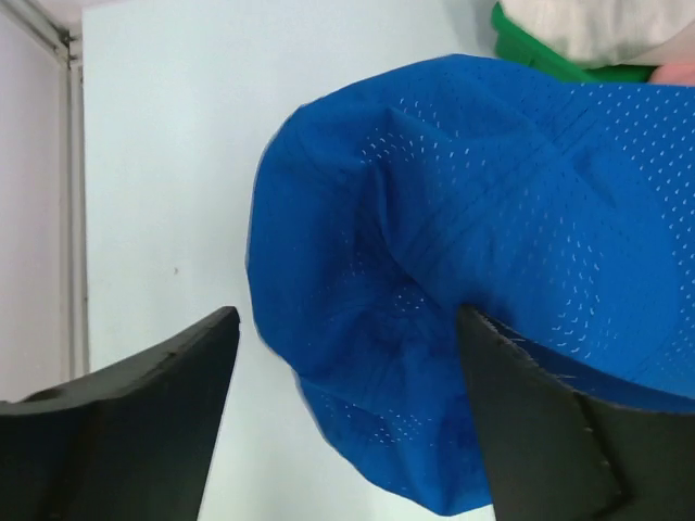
how far is it point <583, 37> to the worktop @ <163, 163>
I need it in centimeters. Tell me briefly.
Answer: I get 47.6 cm.
How far away from the viewer does point <583, 37> sit (centimeters)? Tell me briefly.
Answer: Approximately 42.4 cm.
Could you estimate how far point <268, 233> is from the camera (centimeters)? Tell me briefly.
Answer: Estimated at 15.4 cm.
Is point <416, 408> farther from the camera than the worktop @ <163, 163>, or is it the other way around? Tell me briefly.
Answer: I think the worktop @ <163, 163>.
distance camera point <602, 17>
I need it in centimeters. Tell me briefly.
Answer: Roughly 41.1 cm from the viewpoint.
Point <656, 47> — depth (centimeters)? Tell me briefly.
Answer: Around 41.9 cm.
Measured from the camera, is point <35, 327> farther than point <458, 100>? (yes/no)
Answer: yes
